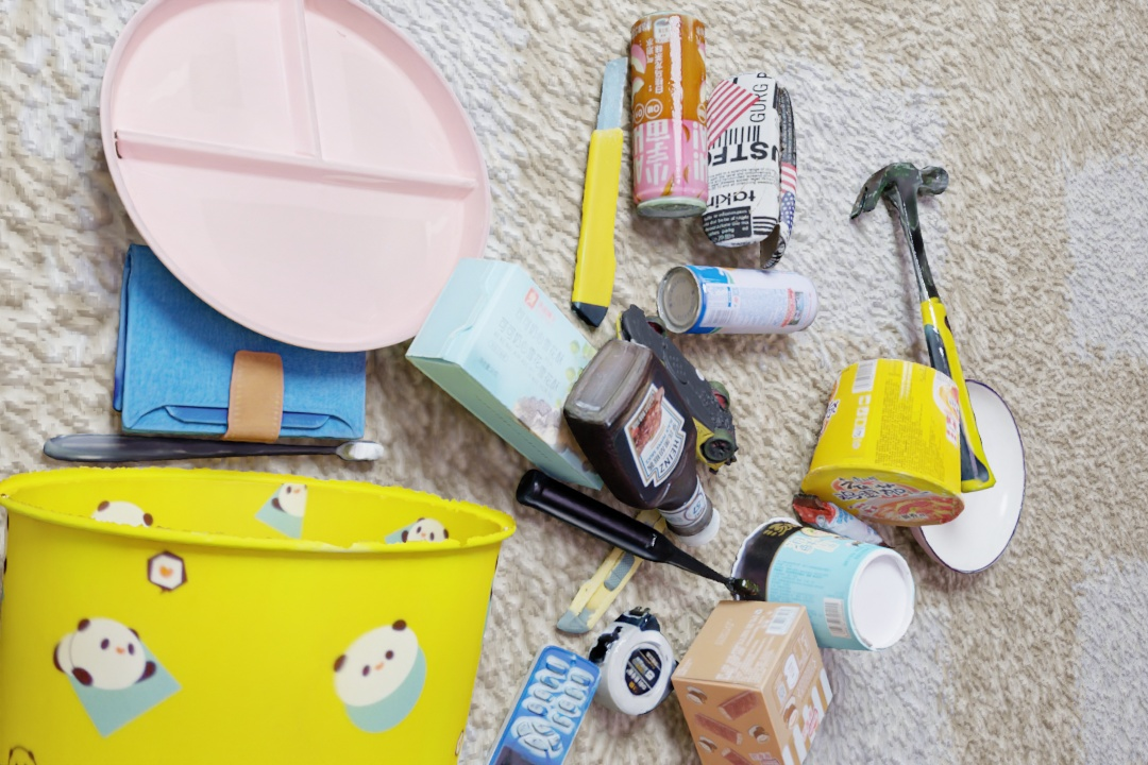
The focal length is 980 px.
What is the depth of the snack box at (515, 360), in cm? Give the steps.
Opposite edges: (417, 332), (602, 486)
Actual span: about 15.7 cm
Span in pixels = sqrt((602 - 417)^2 + (486 - 332)^2) = 241 px
Depth = focal length * actual span / span in pixels = 980 * 15.7 / 241 = 63.8 cm
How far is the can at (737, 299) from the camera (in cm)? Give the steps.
Opposite edges: (656, 299), (818, 300)
Actual span: about 13.1 cm
Span in pixels = sqrt((818 - 656)^2 + (300 - 299)^2) = 162 px
Depth = focal length * actual span / span in pixels = 980 * 13.1 / 162 = 79.2 cm
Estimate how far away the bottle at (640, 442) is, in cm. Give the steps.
Opposite edges: (601, 346), (708, 541)
Actual span: about 15.7 cm
Span in pixels = sqrt((708 - 601)^2 + (541 - 346)^2) = 222 px
Depth = focal length * actual span / span in pixels = 980 * 15.7 / 222 = 69.3 cm
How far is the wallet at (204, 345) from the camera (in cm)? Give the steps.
Opposite edges: (116, 359), (365, 358)
Actual span: about 14.3 cm
Span in pixels = sqrt((365 - 116)^2 + (359 - 358)^2) = 249 px
Depth = focal length * actual span / span in pixels = 980 * 14.3 / 249 = 56.3 cm
